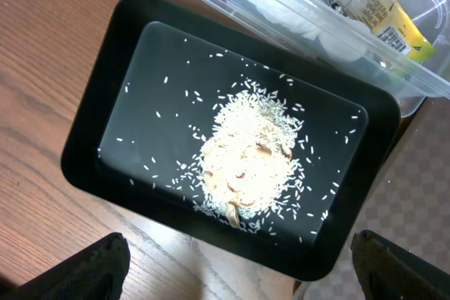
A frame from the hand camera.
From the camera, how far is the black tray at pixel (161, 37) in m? Roughly 0.275 meters.
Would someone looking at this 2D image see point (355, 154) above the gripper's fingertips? Yes.
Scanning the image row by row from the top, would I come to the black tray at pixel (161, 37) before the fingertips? Yes.
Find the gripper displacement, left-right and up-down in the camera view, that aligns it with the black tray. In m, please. Left by 0.078 meters, up by 0.055 meters.
